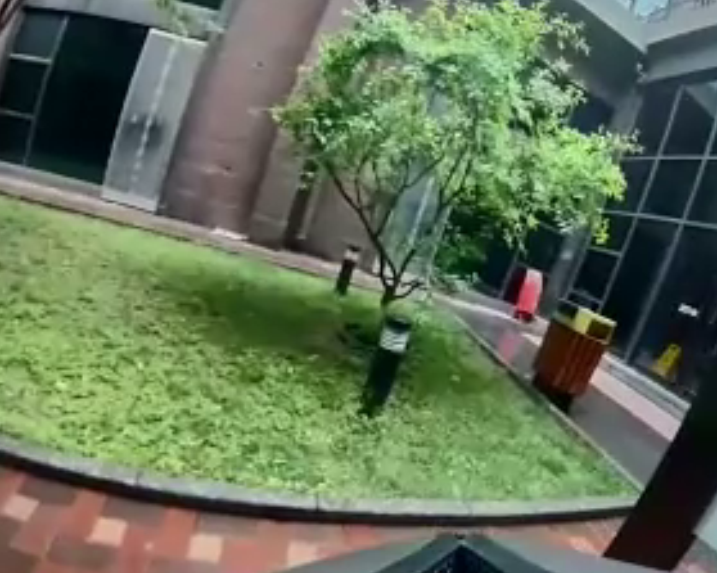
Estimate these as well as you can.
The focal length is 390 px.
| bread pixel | Not in frame. |
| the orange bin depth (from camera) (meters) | 2.6 |
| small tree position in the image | (443,127) |
